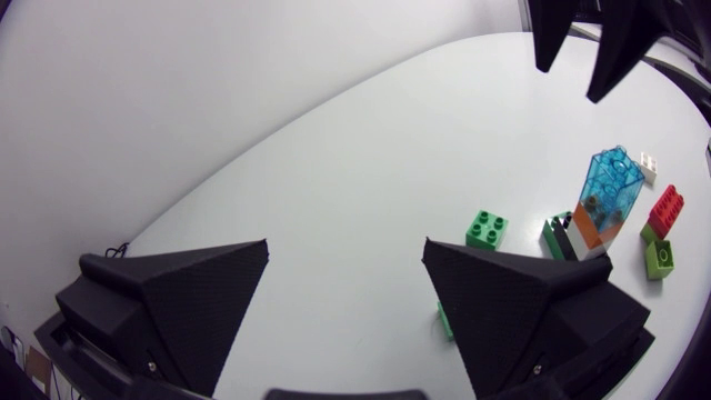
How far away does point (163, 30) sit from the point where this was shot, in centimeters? around 38.2cm
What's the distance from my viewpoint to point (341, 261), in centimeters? around 25.5cm
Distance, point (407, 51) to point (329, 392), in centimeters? around 83.7cm
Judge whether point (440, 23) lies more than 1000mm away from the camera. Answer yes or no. no
